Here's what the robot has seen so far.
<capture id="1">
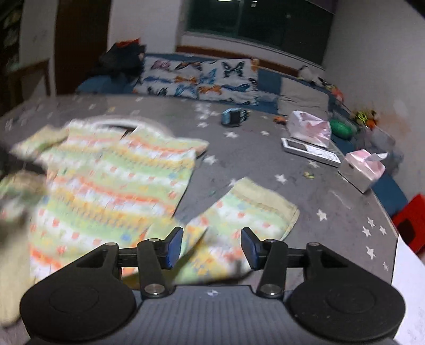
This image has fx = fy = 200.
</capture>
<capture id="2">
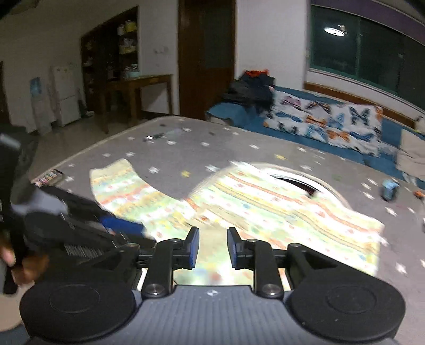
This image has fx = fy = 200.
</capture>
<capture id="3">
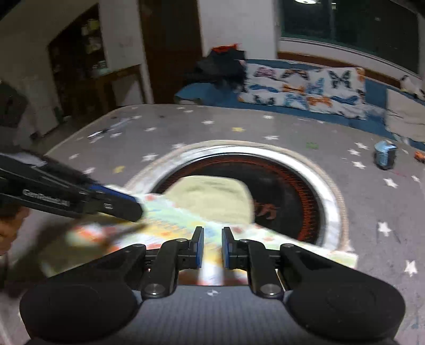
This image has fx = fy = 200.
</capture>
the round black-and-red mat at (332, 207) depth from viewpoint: 21.5 centimetres
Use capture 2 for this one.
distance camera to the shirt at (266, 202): 34.1 centimetres
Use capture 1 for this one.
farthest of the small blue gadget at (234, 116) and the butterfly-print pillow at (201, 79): The butterfly-print pillow
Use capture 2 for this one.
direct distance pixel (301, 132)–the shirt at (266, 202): 147.5 centimetres
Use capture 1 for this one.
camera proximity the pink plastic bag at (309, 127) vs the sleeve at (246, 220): The sleeve
